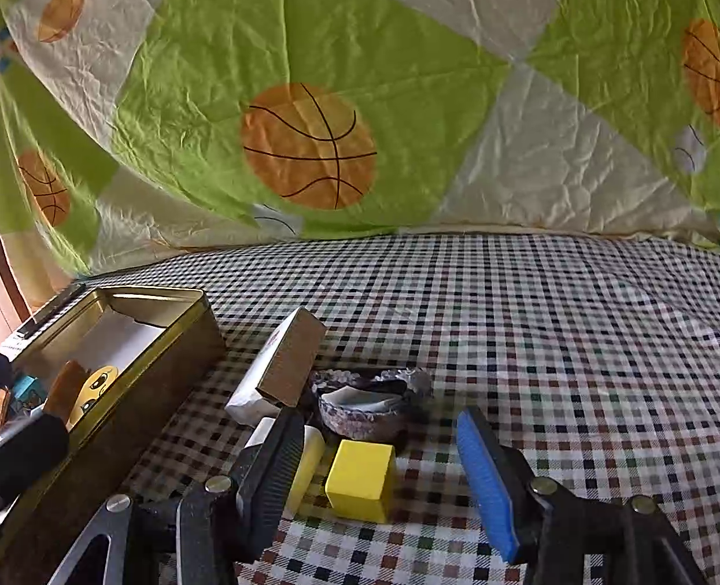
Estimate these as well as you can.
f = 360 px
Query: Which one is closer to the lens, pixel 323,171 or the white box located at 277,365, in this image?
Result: white box located at 277,365
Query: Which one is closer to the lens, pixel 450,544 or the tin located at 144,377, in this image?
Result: pixel 450,544
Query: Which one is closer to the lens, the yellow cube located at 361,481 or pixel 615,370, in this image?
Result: yellow cube located at 361,481
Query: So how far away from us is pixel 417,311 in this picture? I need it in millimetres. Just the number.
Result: 291
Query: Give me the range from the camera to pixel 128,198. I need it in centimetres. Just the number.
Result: 45.1
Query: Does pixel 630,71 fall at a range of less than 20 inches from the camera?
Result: yes
